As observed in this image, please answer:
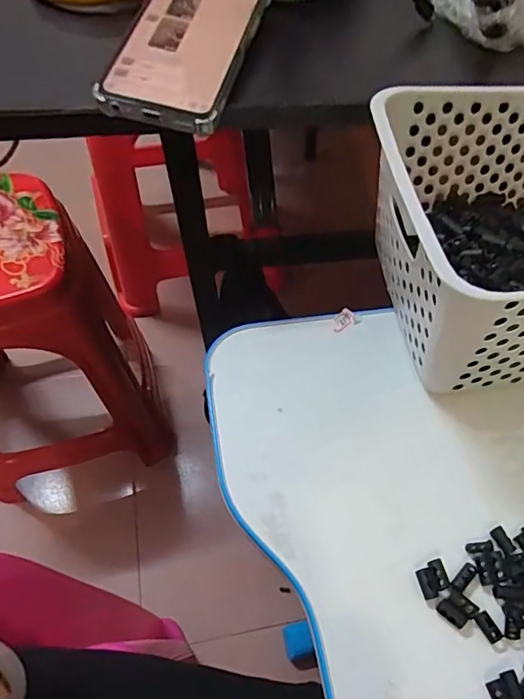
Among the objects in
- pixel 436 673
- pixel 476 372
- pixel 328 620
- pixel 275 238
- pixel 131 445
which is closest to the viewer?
pixel 436 673

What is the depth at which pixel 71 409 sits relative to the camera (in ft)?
3.61

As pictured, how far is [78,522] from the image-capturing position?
38.97 inches

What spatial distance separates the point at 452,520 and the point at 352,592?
0.261 feet

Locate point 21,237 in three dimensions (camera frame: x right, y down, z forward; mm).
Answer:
(-310, -133, 777)

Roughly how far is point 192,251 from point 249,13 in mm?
260

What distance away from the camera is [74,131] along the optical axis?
0.39 meters

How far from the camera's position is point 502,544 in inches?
10.86

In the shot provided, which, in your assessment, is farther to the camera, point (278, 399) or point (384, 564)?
point (278, 399)

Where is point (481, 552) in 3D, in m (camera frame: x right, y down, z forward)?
(0.136, 0.126, 0.275)

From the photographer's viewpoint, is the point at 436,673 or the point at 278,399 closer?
the point at 436,673

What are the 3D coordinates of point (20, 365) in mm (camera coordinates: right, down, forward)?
(-490, 56, 1154)

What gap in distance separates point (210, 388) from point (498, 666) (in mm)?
255

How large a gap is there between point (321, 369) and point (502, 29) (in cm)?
30.6

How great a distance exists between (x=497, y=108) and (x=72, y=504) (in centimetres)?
92.3

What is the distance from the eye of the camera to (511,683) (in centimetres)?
22.4

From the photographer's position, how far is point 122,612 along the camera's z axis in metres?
0.62

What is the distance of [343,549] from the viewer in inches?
11.45

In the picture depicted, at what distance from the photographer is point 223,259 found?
65.2cm

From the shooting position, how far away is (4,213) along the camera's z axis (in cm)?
80.7

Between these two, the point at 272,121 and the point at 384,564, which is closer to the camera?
the point at 384,564

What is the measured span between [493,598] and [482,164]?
0.34m

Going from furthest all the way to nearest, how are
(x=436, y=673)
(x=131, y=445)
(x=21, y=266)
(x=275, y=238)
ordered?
1. (x=131, y=445)
2. (x=21, y=266)
3. (x=275, y=238)
4. (x=436, y=673)
